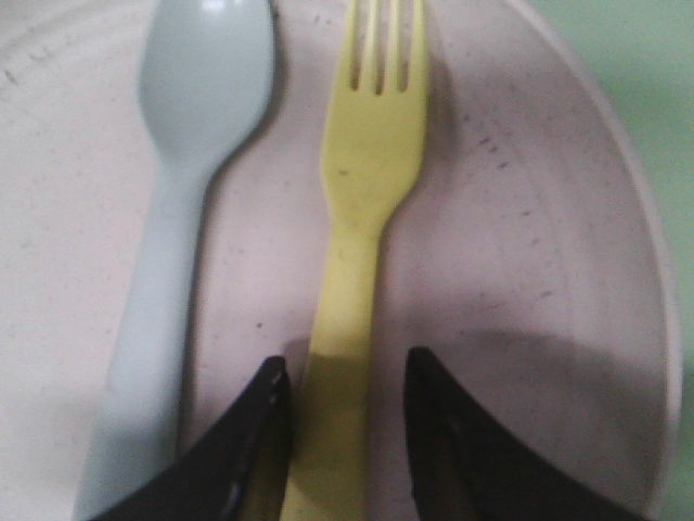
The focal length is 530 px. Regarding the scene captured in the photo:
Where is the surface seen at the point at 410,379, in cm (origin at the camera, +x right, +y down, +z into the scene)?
(1.3, 2.6, 10.6)

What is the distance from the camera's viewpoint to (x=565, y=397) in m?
0.123

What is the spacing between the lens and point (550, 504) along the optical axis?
0.062 metres

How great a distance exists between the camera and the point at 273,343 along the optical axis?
0.424 ft

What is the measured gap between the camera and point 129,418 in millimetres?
121

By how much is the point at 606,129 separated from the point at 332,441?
0.287 feet

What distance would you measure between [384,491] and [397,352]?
33mm

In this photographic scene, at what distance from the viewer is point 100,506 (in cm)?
11.9

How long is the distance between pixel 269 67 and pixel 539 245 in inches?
3.11

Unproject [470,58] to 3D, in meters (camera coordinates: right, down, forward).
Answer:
(0.030, -0.045, 0.129)

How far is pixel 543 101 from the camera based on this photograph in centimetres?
12.2

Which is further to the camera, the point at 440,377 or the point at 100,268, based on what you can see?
the point at 100,268

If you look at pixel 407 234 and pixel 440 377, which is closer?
pixel 440 377

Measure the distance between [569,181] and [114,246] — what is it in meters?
0.109

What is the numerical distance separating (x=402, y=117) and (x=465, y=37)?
0.024m

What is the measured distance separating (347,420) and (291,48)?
0.091m

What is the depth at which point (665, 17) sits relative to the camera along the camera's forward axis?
0.145 meters

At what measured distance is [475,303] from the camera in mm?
134

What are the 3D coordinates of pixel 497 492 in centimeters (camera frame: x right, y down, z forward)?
(1.8, 2.9, 6.5)

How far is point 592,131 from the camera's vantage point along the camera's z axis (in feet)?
0.381
